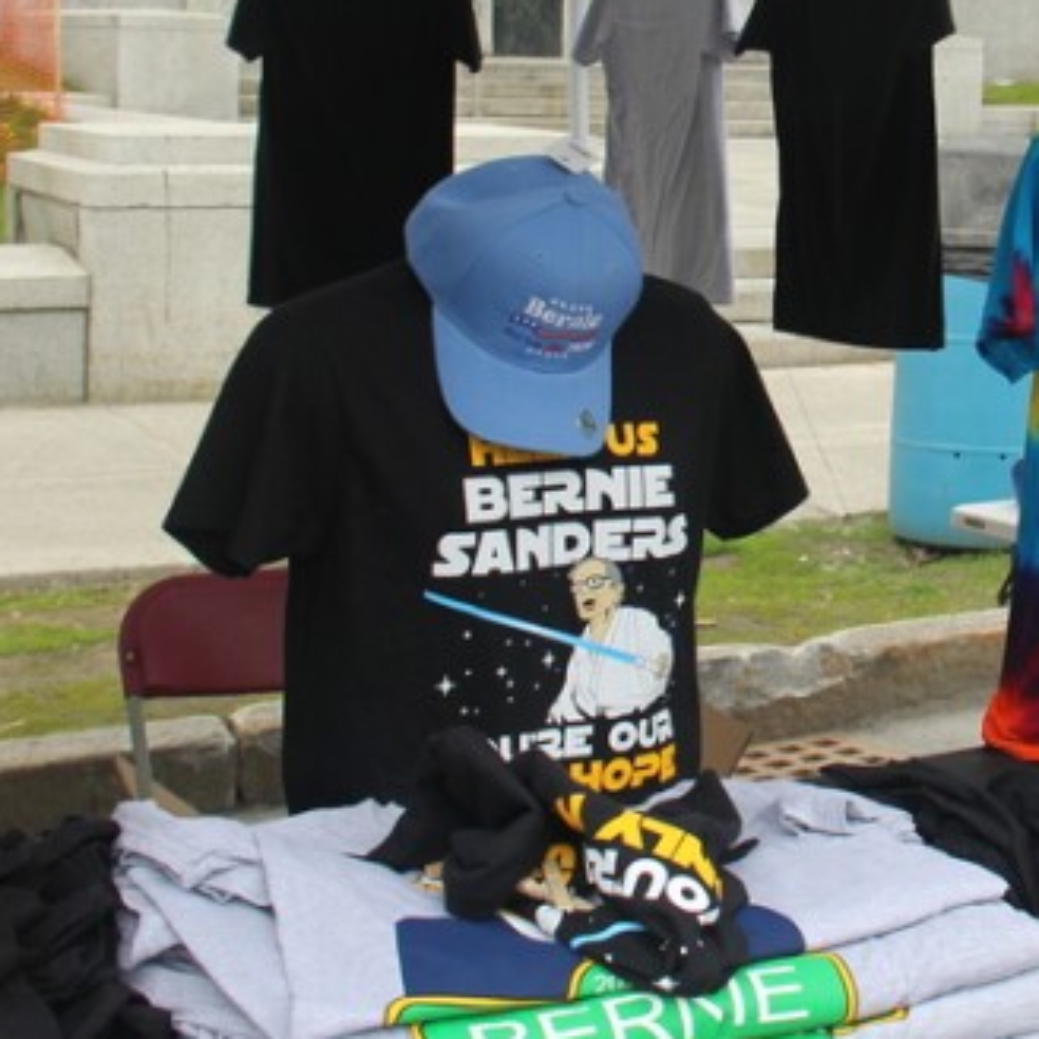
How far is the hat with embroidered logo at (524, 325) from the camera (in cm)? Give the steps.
Edges: (535, 154), (535, 455)
True span ≈ 35.1 cm
Span in the image = 455 - 154 = 301 px
Focal length ≈ 2150 px
Distance = focal length * true span / span in the image = 2150 * 35.1 / 301 = 250.7 cm
